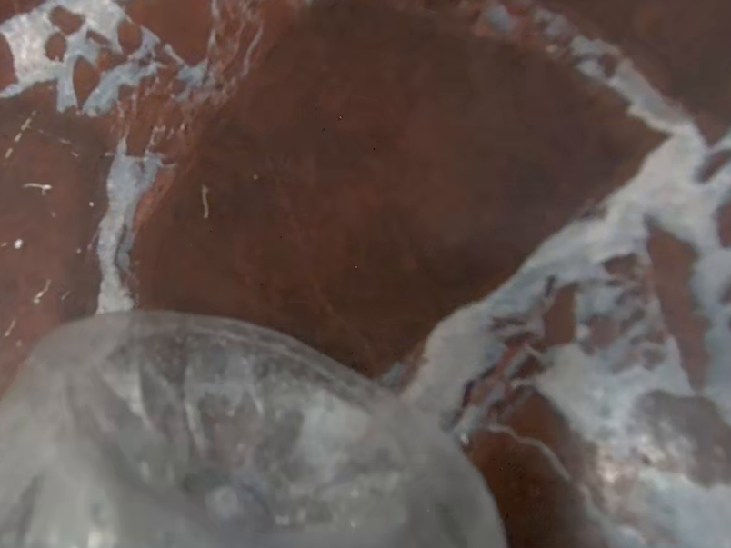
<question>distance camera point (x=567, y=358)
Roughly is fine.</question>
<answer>0.11 metres</answer>
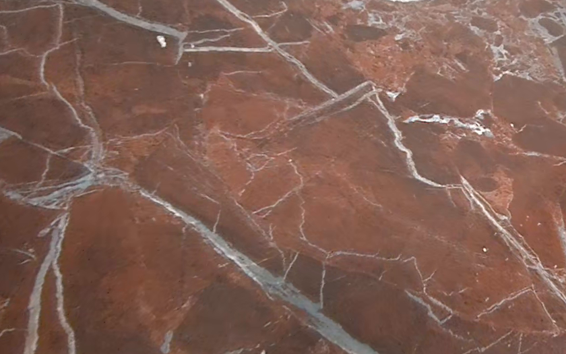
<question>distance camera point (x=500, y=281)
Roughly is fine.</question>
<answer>0.21 metres</answer>
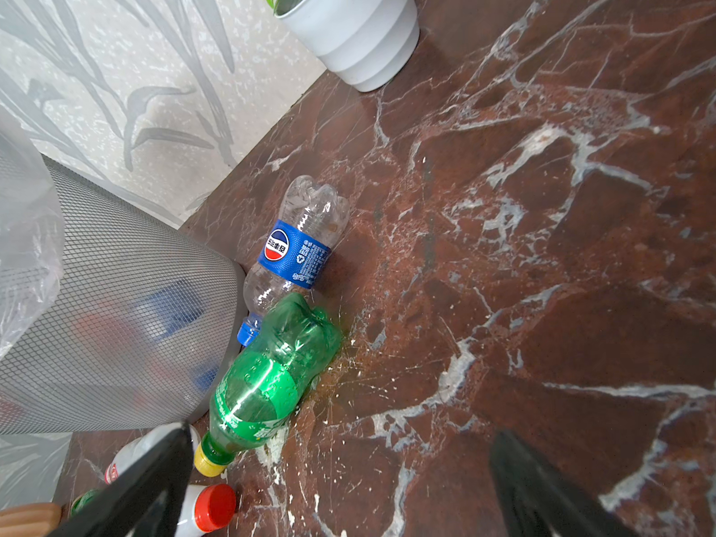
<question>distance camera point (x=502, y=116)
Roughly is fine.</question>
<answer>0.24 metres</answer>
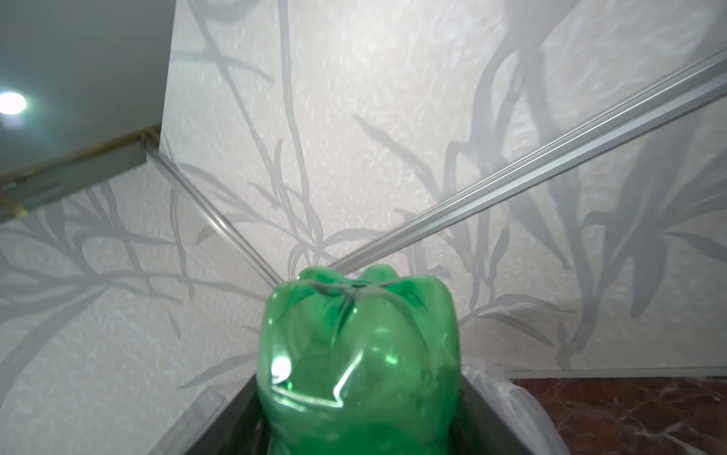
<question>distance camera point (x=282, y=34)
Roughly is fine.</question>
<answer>0.40 metres</answer>
